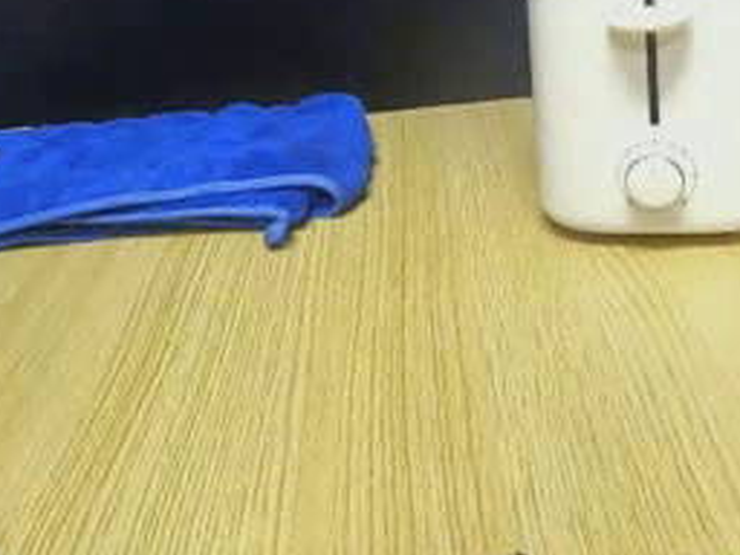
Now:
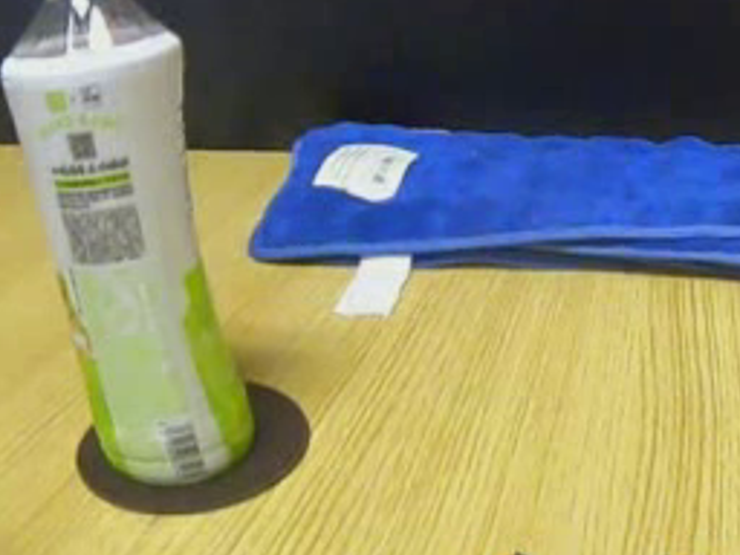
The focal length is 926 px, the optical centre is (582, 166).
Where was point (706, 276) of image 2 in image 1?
[215, 230]
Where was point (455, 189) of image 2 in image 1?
[9, 177]
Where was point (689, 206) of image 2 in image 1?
[202, 167]
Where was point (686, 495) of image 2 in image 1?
[122, 422]
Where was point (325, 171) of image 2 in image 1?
out of view
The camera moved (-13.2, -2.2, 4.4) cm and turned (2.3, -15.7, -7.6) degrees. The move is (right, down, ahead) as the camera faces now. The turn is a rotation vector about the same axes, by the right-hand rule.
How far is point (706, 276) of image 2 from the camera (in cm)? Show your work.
In image 1: (215, 230)
Lens distortion: too large to triangulate
Depth ≈ 47.5 cm
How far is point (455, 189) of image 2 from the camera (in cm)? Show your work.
In image 1: (9, 177)
Lens distortion: too large to triangulate
Depth ≈ 51.6 cm
